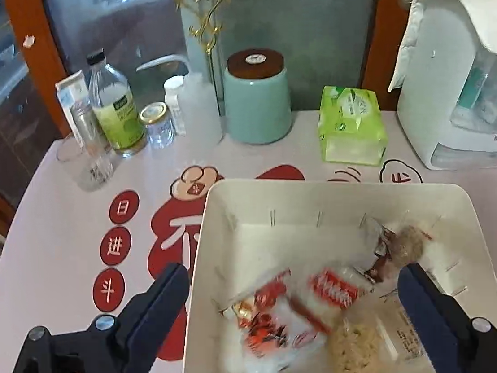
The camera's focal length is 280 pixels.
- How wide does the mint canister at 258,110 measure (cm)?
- About 10.1 centimeters
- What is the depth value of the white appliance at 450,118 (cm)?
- About 33.6 centimeters
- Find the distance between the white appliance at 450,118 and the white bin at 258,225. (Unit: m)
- About 0.309 meters
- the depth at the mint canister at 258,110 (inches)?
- About 15.8 inches
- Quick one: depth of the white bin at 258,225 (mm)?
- About 361 millimeters
